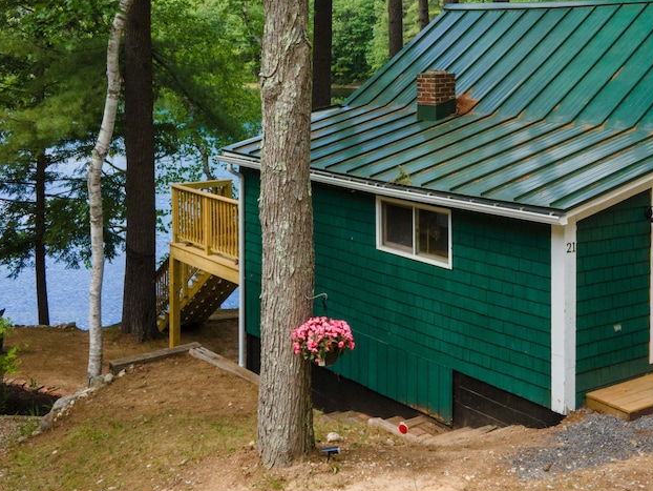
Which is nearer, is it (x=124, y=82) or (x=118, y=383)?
(x=118, y=383)

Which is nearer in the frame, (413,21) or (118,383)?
(118,383)

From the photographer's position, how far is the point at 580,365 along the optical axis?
7853 millimetres

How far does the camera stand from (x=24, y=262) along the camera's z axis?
19147mm

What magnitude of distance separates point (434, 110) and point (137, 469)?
5489 millimetres

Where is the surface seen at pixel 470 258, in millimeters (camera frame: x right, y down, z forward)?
(1407, 117, 8541)

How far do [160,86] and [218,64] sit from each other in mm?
2532

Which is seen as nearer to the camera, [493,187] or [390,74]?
[493,187]

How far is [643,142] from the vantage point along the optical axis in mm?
8518

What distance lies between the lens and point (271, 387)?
23.2 ft

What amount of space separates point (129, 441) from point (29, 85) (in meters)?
8.69

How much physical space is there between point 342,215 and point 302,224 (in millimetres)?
3383

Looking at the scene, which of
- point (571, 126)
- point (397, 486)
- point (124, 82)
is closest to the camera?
point (397, 486)

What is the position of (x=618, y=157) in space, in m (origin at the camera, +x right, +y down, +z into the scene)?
(2.79, -0.84, 8.21)

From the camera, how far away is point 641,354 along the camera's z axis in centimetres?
829

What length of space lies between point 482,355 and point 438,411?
1.00 m

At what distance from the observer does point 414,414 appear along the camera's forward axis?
31.7ft

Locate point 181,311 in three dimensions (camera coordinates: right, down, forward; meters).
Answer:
(-2.48, 1.11, 15.36)

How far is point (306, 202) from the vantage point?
701cm

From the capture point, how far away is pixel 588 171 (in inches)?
313

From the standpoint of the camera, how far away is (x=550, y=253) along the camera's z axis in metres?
7.66

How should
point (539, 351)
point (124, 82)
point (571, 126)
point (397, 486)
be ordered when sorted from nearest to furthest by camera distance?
1. point (397, 486)
2. point (539, 351)
3. point (571, 126)
4. point (124, 82)

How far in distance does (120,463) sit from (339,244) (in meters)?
3.50
